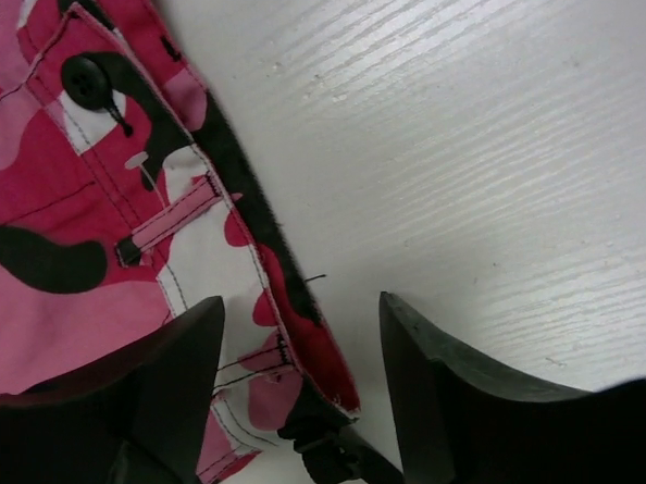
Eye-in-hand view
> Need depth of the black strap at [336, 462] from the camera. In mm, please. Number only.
158
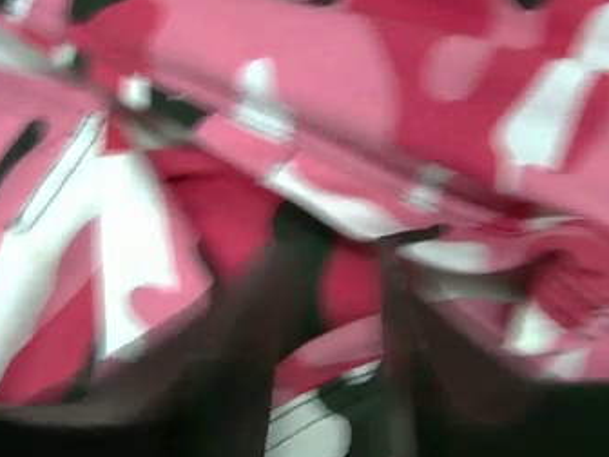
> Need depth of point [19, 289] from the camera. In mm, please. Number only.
255
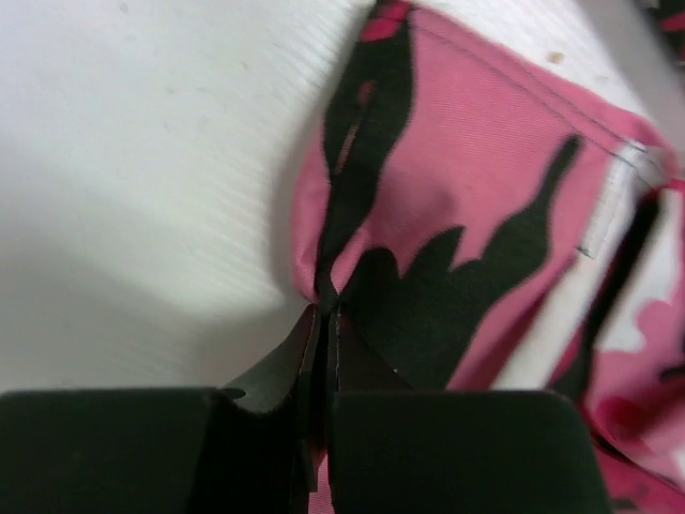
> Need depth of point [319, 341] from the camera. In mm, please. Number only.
110
